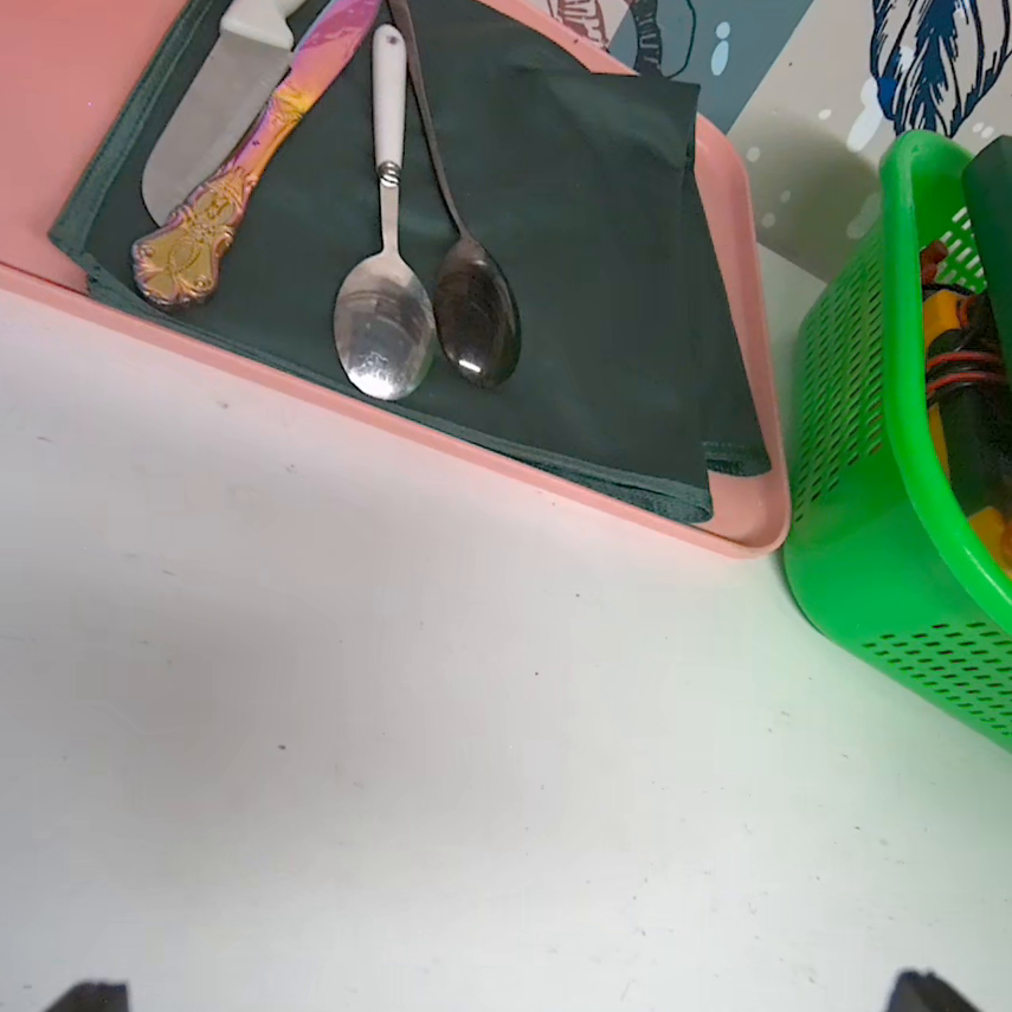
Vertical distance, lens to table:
22.5 centimetres
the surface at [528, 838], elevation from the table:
0.0 centimetres
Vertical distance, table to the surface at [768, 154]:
1.6 centimetres
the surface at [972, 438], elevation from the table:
9.2 centimetres
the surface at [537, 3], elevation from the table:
1.6 centimetres
